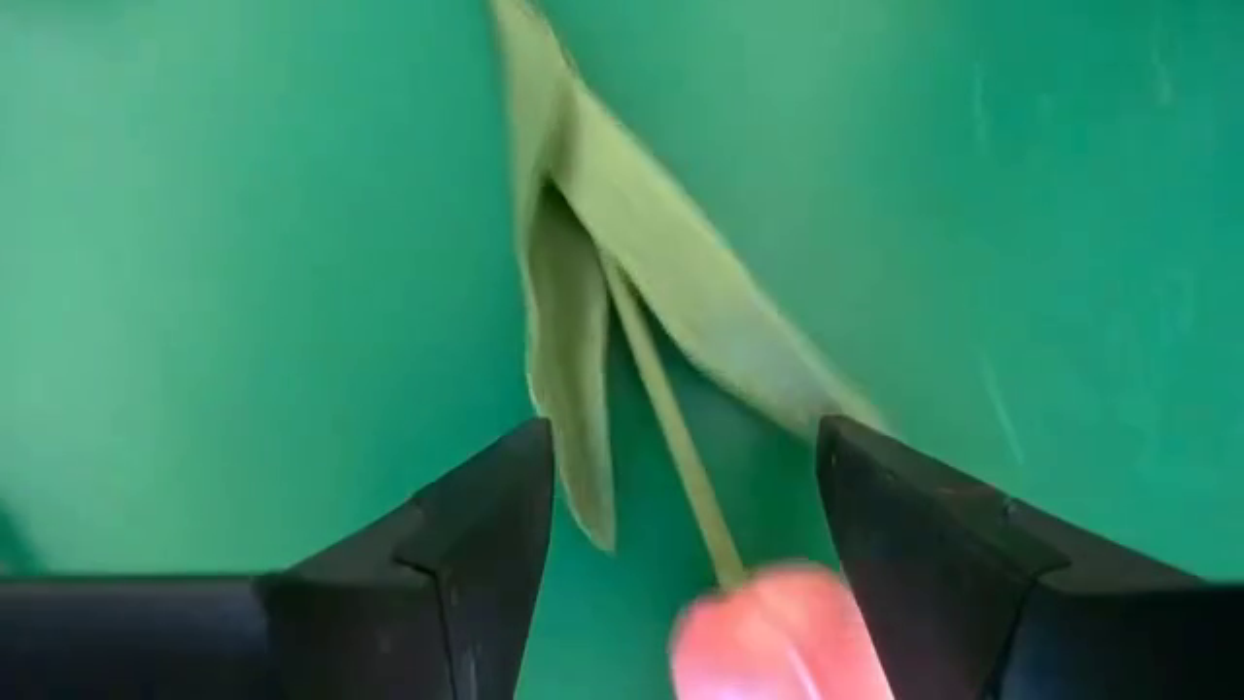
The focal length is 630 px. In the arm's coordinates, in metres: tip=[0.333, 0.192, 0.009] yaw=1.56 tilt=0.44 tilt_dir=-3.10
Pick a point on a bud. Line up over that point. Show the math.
Bud: at (780, 632)
Spot straight below the gripper: (676, 449)
Error right in the picture ≈ 0.016 m
Error up in the picture ≈ -0.030 m
Picture right, in the arm's axes = (cos(yaw), sin(yaw)) = (cos(1.56), sin(1.56)) = (0.011, 1.000)
Picture up, in the arm's axes = (-sin(yaw), cos(yaw)) = (-1.000, 0.011)
Move = error right × picture right + error up × picture up = 0.016 × (0.011, 1.000) + (-0.030) × (-1.000, 0.011) = (0.030, 0.016) m
Target = tip + move = (0.333, 0.192) + (0.030, 0.016) = (0.363, 0.208) m
Distance to move = √(0.030² + 0.016²) = 0.034 m
Lined up before moving (within 0.02 m)? 0.034 ≥ 0.02, so no
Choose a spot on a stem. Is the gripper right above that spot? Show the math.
Stem: at (677, 444)
Spot straight below the gripper: (676, 449)
Error right in the picture ≈ 0.000 m
Error up in the picture ≈ 0.001 m
Picture right, in the arm's axes = (cos(yaw), sin(yaw)) = (cos(1.56), sin(1.56)) = (0.011, 1.000)
Picture up, in the arm's axes = (-sin(yaw), cos(yaw)) = (-1.000, 0.011)
Move = error right × picture right + error up × picture up = 0.000 × (0.011, 1.000) + 0.001 × (-1.000, 0.011) = (-0.001, 0.000) m
Target = tip + move = (0.333, 0.192) + (-0.001, 0.000) = (0.332, 0.192) m
Distance to move = √((-0.001)² + 0.000²) = 0.001 m
Lined up (within 0.02 m)? 0.001 < 0.02, so yes
